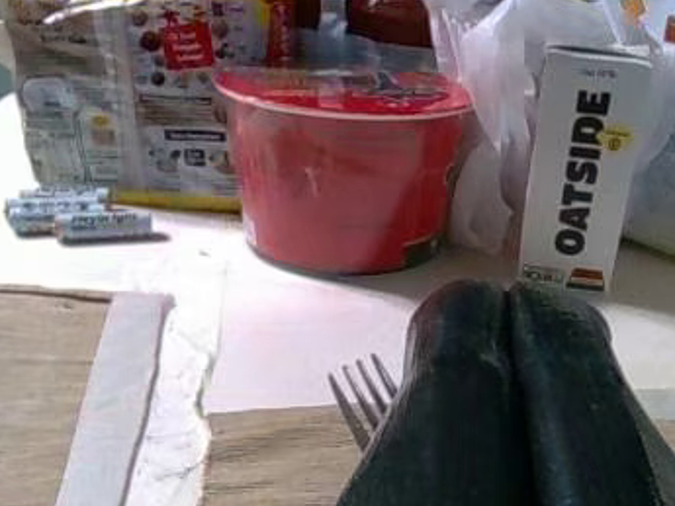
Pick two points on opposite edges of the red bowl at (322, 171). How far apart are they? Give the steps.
Physical size ≈ 10.1 cm
Opposite edges: (237, 169), (448, 175)
Size in pixels = √((448 - 237)² + (175 - 169)²) = 211 px
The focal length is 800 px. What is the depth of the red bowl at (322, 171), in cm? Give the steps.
Distance = focal length · physical size / size in pixels = 800 · 10.1 / 211 = 38.3 cm
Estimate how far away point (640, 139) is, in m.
0.377
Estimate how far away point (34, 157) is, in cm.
44.8
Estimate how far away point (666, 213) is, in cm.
42.1
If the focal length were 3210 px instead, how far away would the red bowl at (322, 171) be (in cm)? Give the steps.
Distance = focal length · physical size / size in pixels = 3210 · 10.1 / 211 = 153.7 cm
